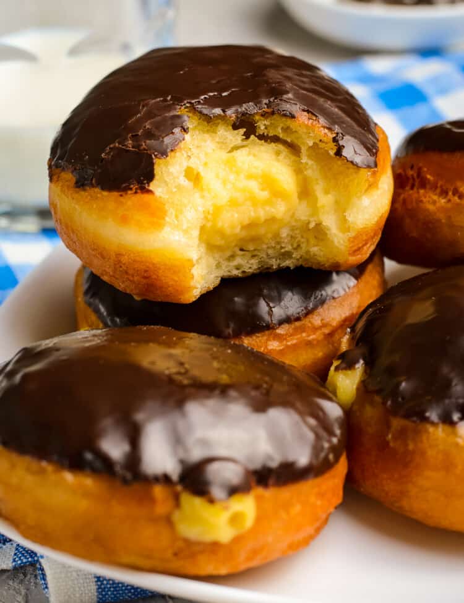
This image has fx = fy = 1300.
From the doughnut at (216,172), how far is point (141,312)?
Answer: 4.2cm
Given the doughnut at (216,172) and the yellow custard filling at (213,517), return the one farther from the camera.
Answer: the doughnut
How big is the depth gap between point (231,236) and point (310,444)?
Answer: 5.1cm
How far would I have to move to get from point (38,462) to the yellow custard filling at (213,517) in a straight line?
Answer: 3.9cm
